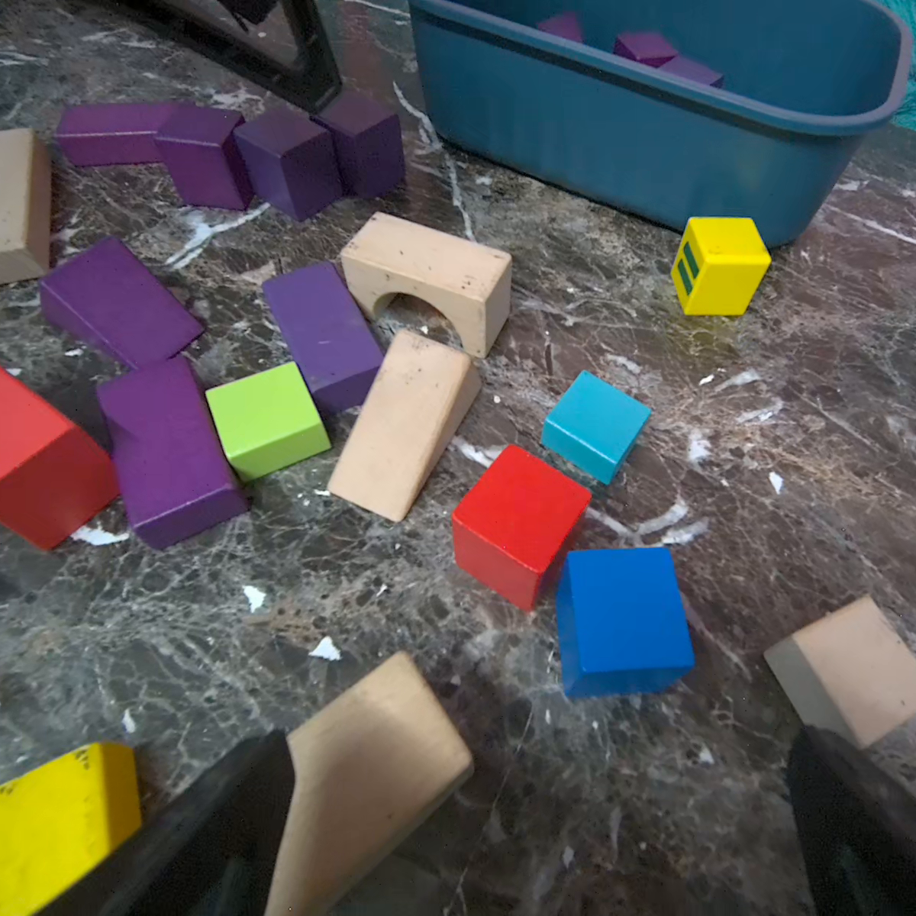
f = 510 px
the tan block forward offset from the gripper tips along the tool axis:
4cm
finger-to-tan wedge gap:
4cm
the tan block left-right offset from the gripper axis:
9cm right
